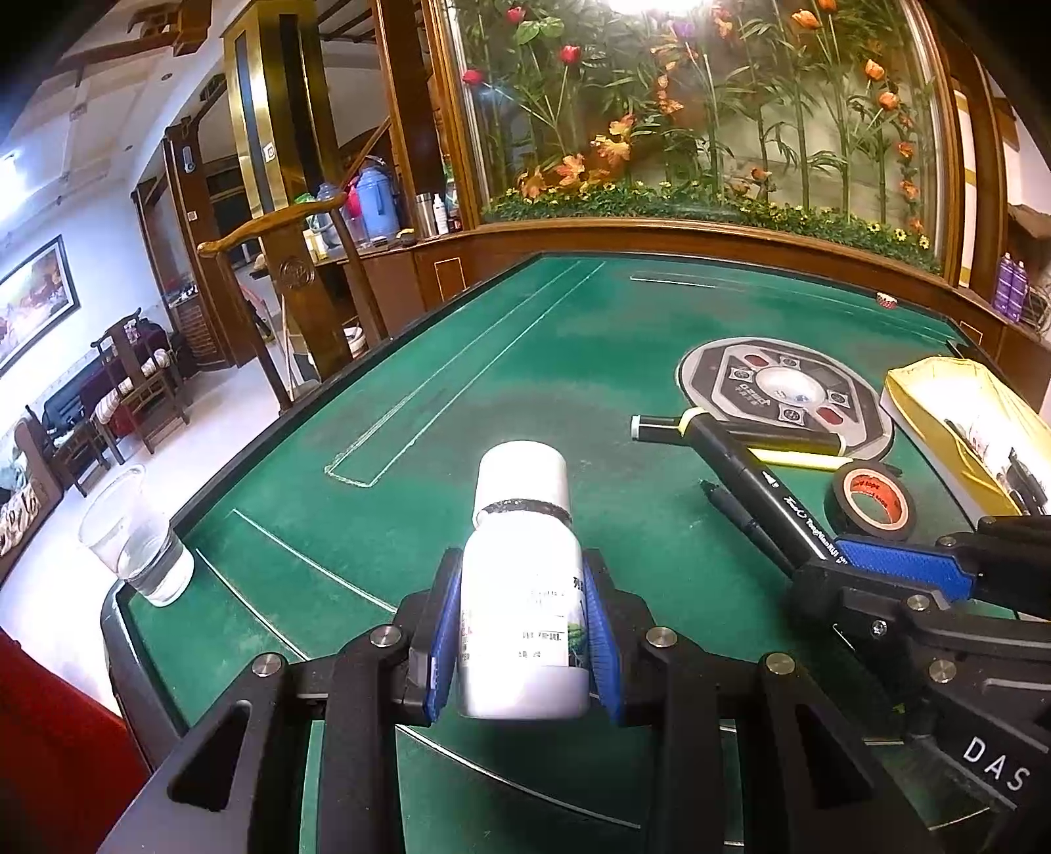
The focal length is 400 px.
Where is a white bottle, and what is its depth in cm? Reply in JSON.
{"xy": [523, 618], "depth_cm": 8.6}
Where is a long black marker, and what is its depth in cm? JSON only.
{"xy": [760, 493], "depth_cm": 12.2}
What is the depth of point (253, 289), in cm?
310.7
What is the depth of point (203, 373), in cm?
310.8
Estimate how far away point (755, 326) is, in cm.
36.4
